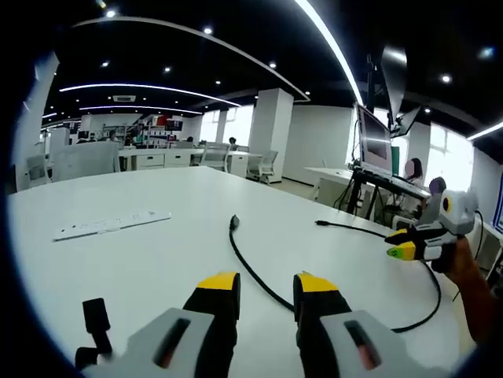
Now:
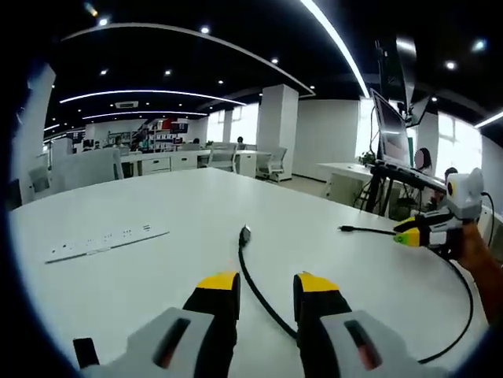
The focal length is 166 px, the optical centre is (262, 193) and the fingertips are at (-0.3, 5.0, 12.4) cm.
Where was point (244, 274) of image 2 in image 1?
[237, 256]
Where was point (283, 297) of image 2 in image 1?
[275, 280]
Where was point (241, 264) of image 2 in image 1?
[233, 245]
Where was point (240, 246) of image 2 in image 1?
[230, 230]
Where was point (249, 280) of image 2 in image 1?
[242, 260]
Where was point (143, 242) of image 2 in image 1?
[147, 225]
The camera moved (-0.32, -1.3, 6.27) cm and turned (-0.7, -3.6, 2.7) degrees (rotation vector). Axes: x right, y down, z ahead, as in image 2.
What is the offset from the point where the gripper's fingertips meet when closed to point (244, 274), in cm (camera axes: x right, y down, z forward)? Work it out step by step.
In image 1: (237, 256)
Lens distortion: too large to triangulate
Estimated depth ≈ 17.6 cm
Right of the camera ≈ -2.1 cm
Down from the camera ≈ 9.4 cm
Offset = (right, down, depth) − fingertips = (-2.1, 9.4, 17.6) − (-0.3, 5.0, 12.4) = (-1.8, 4.4, 5.2) cm
Between the fingers? no
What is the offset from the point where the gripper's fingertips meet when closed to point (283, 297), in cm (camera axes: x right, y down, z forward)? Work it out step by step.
In image 1: (275, 280)
Lens distortion: too large to triangulate
Estimated depth ≈ 15.6 cm
Right of the camera ≈ 2.3 cm
Down from the camera ≈ 11.4 cm
Offset = (right, down, depth) − fingertips = (2.3, 11.4, 15.6) − (-0.3, 5.0, 12.4) = (2.6, 6.4, 3.2) cm
Between the fingers? no
